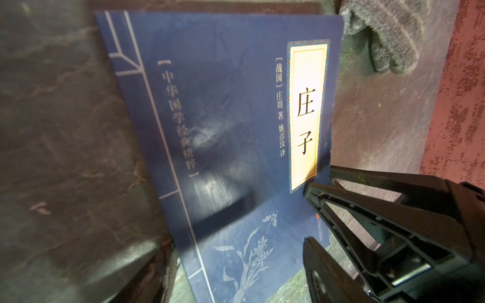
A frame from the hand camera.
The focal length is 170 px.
<question>What about the blue book, within 4 cm of the jaw tips? Reply YES or NO.</question>
<answer>NO</answer>
<question>Quick one: fingertip distance to the grey fluffy cloth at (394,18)? Answer in a sentence.</question>
<answer>From the end effector fingertips to the grey fluffy cloth it is 18.4 cm.</answer>
